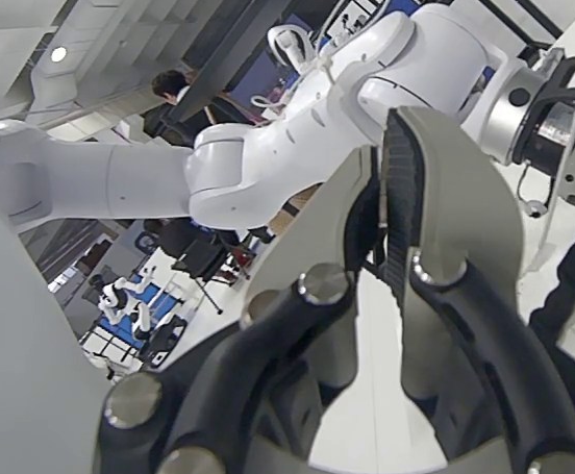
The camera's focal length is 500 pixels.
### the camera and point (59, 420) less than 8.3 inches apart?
no

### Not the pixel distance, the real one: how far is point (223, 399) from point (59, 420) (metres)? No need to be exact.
The segment joining point (223, 399) and point (59, 420) has a length of 0.44 metres.

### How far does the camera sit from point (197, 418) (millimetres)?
The distance between the lens and point (197, 418) is 73 millimetres.

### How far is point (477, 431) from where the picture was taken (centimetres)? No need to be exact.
The depth of point (477, 431) is 8 centimetres.

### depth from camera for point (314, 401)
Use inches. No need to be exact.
The distance from the camera to point (314, 401) is 4 inches.

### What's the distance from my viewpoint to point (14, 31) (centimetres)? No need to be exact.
Point (14, 31) appears at a camera distance of 573 centimetres.

